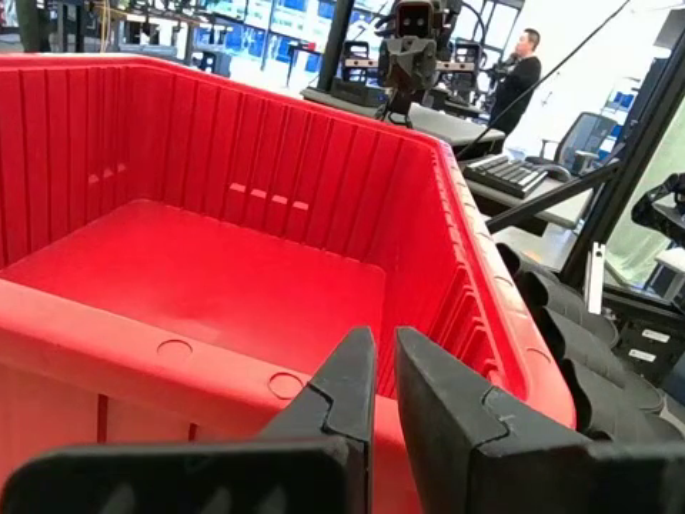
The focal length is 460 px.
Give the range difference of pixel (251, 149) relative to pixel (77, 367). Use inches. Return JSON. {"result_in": 15.2}
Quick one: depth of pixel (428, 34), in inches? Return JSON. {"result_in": 24.4}
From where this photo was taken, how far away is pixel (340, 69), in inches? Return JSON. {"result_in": 55.2}
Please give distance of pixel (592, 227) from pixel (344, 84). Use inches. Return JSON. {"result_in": 32.9}
